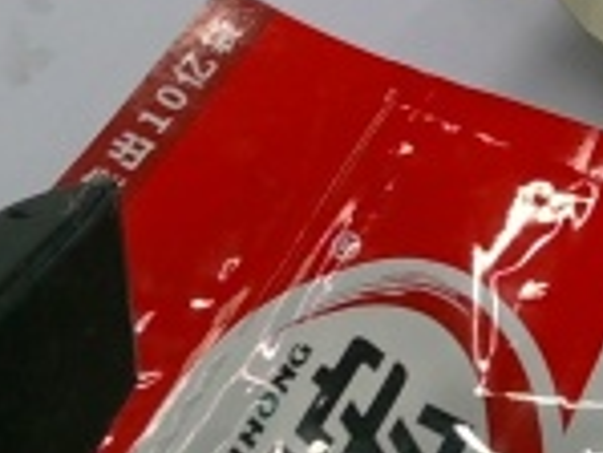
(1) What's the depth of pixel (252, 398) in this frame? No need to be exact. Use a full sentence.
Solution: Seen from the camera, pixel (252, 398) lies at a depth of 6 inches.
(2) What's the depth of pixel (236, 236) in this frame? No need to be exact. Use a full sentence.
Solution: Seen from the camera, pixel (236, 236) lies at a depth of 6 inches.
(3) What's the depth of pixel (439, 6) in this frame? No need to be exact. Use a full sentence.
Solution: Seen from the camera, pixel (439, 6) lies at a depth of 7 inches.
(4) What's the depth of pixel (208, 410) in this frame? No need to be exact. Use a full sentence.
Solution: Seen from the camera, pixel (208, 410) lies at a depth of 6 inches.
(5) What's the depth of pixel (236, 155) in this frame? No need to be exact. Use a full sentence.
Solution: Seen from the camera, pixel (236, 155) lies at a depth of 7 inches.
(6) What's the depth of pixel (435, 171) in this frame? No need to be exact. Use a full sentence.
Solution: Seen from the camera, pixel (435, 171) lies at a depth of 6 inches.
